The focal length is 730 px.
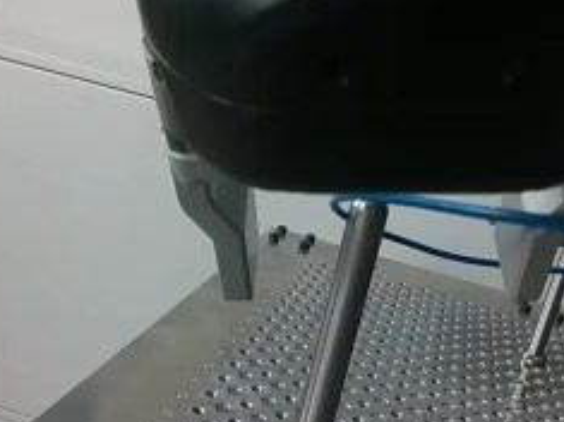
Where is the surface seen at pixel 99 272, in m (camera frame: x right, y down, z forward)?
(-0.324, 0.110, 1.319)

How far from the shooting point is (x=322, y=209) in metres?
1.178

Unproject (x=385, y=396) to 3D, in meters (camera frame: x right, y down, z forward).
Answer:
(0.062, 0.112, 0.432)

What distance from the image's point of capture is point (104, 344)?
4.434 ft

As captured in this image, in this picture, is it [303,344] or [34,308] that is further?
[34,308]

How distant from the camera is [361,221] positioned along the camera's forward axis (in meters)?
0.215

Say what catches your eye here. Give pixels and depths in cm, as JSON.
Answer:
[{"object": "upright post", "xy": [327, 358], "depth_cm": 22.7}]

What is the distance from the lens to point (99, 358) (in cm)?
136.0

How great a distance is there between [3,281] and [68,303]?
5.20 inches

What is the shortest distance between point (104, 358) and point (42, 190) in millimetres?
324

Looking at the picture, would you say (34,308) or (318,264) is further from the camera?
(34,308)

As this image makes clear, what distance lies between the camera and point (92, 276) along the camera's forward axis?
4.348ft

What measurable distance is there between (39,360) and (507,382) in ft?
3.627

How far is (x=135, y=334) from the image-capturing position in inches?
52.35

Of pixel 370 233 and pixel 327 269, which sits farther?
pixel 327 269

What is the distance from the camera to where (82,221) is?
1305 millimetres

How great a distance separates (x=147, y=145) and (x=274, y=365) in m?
0.849

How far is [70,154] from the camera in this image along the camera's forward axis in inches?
50.43
